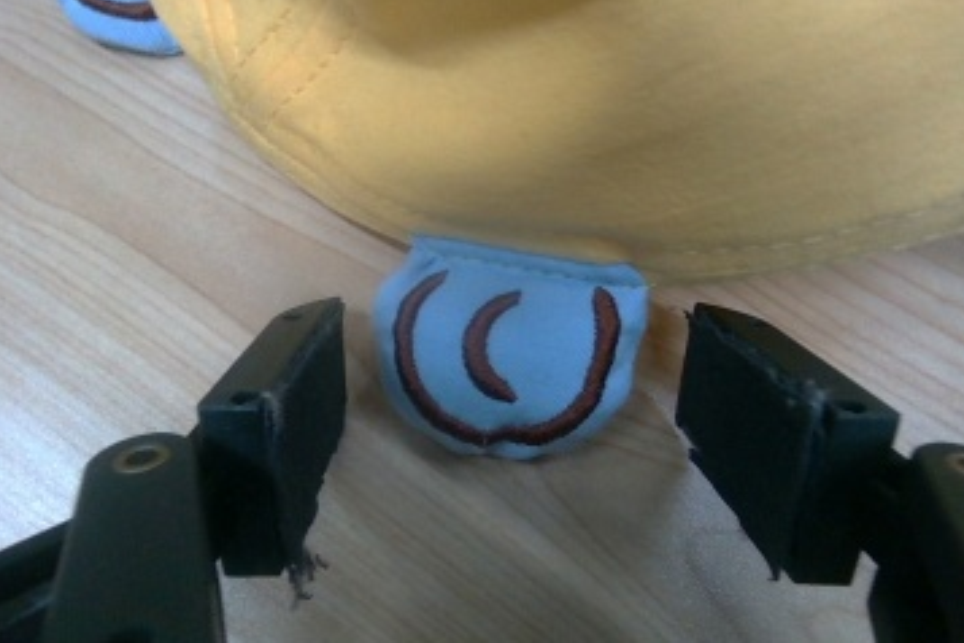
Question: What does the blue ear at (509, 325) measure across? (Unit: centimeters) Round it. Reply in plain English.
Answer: Measured across, the blue ear at (509, 325) comes to 4 cm.

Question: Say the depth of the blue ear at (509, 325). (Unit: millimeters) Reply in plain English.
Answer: Seen from the camera, the blue ear at (509, 325) lies at a depth of 92 mm.

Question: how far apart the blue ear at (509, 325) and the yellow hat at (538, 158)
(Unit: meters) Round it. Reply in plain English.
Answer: From the blue ear at (509, 325) to the yellow hat at (538, 158) it is 0.03 m.

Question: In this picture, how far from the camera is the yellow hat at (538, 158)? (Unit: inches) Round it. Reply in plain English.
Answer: The z-distance from the camera to the yellow hat at (538, 158) is 3 in.

